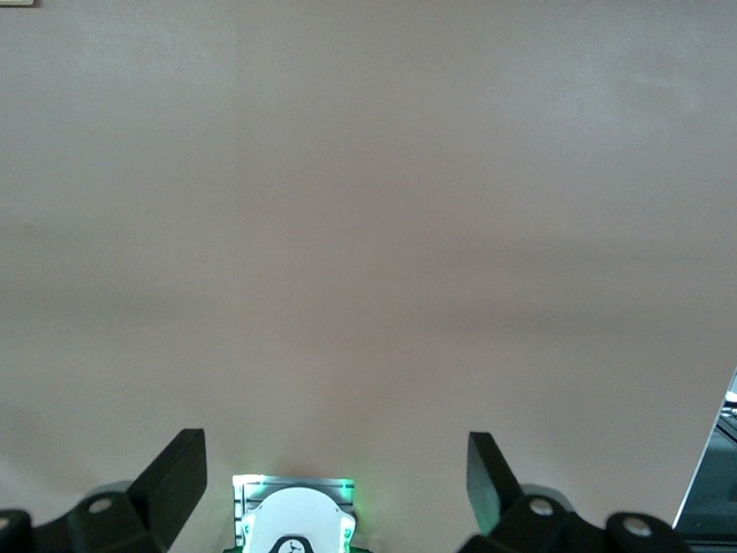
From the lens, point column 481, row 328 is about 645mm away.
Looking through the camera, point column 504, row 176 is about 575mm away.
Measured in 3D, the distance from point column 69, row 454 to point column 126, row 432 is 103mm.
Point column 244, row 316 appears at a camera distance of 627mm.
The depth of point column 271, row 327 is 633mm.
